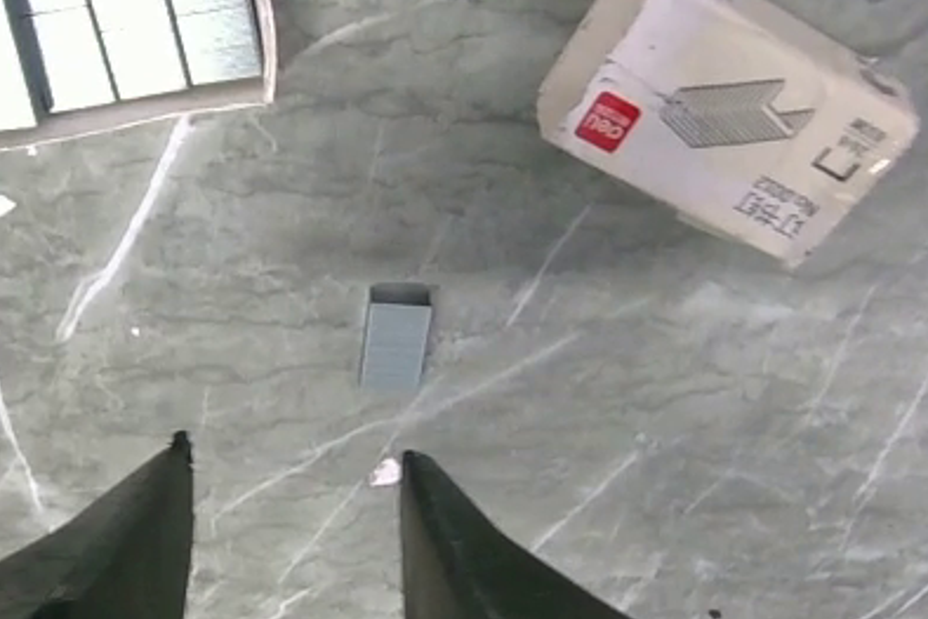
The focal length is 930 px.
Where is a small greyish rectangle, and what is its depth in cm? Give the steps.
Pixel: (399, 314)
Edge pixels: (367, 334), (427, 341)
Size in the image = sqrt((427 - 367)^2 + (341 - 334)^2) = 60 px
Real size: about 1.3 cm
Distance from the camera = focal length * real size / size in the image = 930 * 1.3 / 60 = 20.1 cm
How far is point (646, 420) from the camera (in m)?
0.211
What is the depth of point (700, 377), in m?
0.203
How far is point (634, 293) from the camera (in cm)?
19.0
